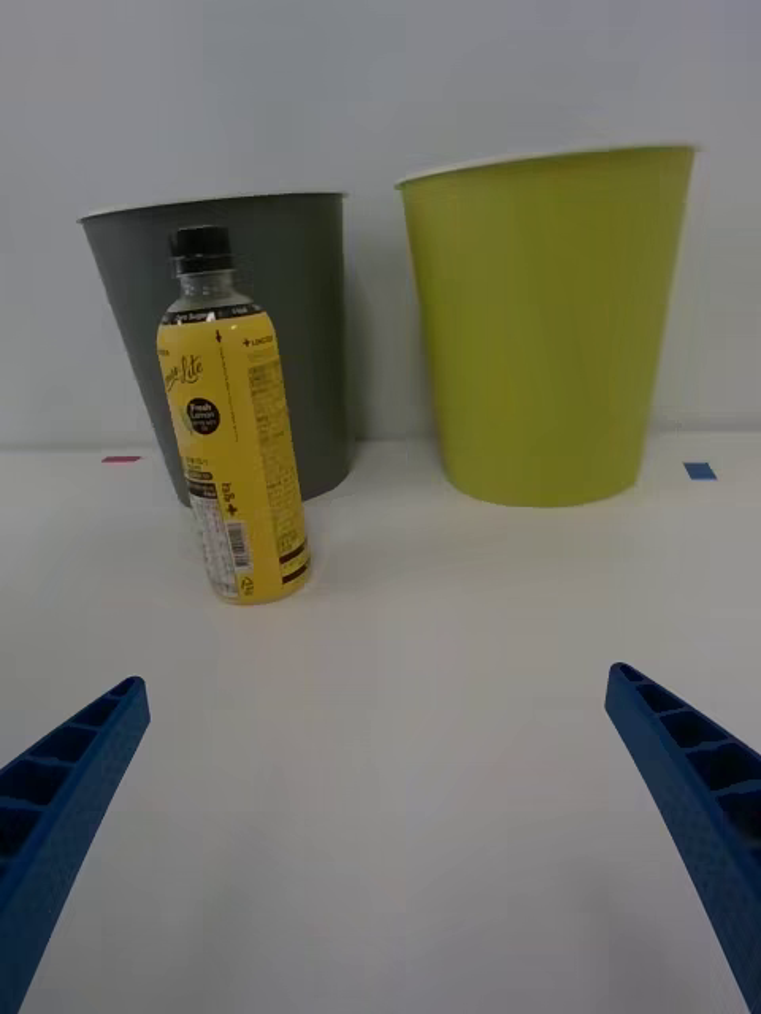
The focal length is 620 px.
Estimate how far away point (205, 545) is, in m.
0.360
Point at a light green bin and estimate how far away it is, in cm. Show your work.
Position in the image: (547, 317)
Edges: (544, 155), (577, 504)
Size in pixels = sqrt((577 - 544)^2 + (504 - 155)^2) = 351 px
Actual size: about 22.8 cm
Depth = focal length * actual size / size in pixels = 620 * 22.8 / 351 = 40.3 cm
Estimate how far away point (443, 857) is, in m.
0.208
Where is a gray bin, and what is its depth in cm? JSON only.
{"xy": [313, 341], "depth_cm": 46.8}
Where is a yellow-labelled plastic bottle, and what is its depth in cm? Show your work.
Position in the image: (233, 452)
Edges: (198, 229), (258, 603)
Size in pixels = sqrt((258 - 198)^2 + (603 - 229)^2) = 379 px
Actual size: about 20.3 cm
Depth = focal length * actual size / size in pixels = 620 * 20.3 / 379 = 33.2 cm
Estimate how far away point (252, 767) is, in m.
0.252
